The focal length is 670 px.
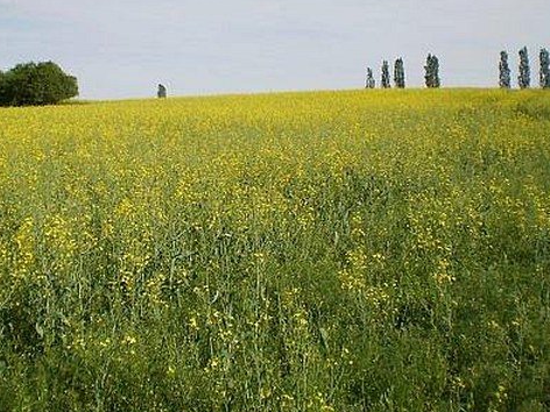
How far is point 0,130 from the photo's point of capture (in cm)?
2107

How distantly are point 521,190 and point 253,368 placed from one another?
317 inches

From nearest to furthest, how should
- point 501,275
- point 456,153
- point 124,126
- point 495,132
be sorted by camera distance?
point 501,275 < point 456,153 < point 495,132 < point 124,126

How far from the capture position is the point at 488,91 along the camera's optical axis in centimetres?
4014

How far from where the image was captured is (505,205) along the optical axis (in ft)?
35.5

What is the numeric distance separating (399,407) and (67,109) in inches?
1241

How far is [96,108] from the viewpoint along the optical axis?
3427 centimetres

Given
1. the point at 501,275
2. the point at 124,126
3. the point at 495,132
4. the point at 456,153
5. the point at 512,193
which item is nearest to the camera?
the point at 501,275

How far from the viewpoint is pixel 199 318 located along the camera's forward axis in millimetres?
6382

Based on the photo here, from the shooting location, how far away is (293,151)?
1502 cm

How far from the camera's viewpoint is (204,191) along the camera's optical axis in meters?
10.9

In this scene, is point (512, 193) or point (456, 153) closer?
point (512, 193)

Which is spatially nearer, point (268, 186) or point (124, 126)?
point (268, 186)

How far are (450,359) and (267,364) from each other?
68.5 inches

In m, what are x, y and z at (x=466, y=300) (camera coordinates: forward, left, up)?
(7.03, -1.99, -0.99)

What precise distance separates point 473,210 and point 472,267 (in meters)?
2.19

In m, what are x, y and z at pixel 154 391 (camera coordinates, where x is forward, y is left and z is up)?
(4.96, 0.90, -1.39)

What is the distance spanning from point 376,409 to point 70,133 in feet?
56.7

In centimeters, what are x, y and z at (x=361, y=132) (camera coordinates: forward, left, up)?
(1928, -248, 211)

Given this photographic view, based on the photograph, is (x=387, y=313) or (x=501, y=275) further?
(x=501, y=275)

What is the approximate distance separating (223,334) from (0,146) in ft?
45.0

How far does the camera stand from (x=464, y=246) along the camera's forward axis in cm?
875

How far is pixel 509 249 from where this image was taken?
8.84 meters
